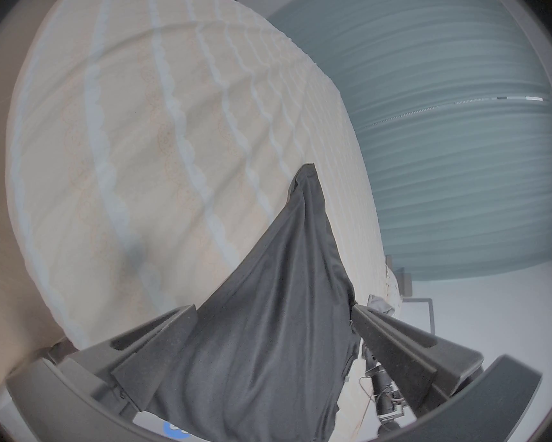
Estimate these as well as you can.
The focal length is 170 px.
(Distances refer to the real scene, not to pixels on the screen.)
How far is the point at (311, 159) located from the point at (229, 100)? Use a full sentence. The point at (311, 159) and the point at (229, 100) sit about 8 inches from each other.
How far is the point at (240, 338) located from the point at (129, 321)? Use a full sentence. The point at (240, 338) and the point at (129, 321) sit about 4 inches from each other.
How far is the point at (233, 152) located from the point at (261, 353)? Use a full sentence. The point at (233, 152) and the point at (261, 353) sit about 9 inches from each other.
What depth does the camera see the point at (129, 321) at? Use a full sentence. In this image, the depth of the point at (129, 321) is roughly 3 inches.
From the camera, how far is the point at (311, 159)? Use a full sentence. The picture puts the point at (311, 159) at a depth of 13 inches.
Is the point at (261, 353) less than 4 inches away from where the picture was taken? no
